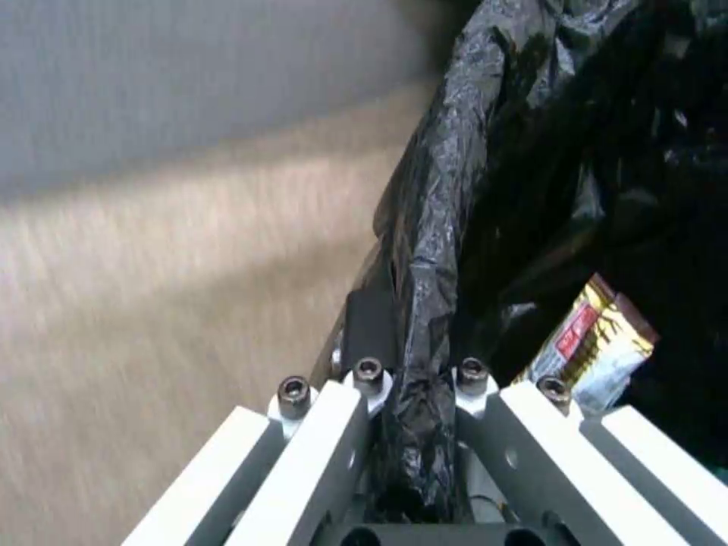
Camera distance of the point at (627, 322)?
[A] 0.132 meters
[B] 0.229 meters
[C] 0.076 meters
B
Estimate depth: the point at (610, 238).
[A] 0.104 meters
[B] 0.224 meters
B
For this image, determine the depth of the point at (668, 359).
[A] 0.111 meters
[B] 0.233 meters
B
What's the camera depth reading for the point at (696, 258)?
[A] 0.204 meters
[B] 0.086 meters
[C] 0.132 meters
A
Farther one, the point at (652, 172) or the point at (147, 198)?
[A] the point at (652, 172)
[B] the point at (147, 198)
B
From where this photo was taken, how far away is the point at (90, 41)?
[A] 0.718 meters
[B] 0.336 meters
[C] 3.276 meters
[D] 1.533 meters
B
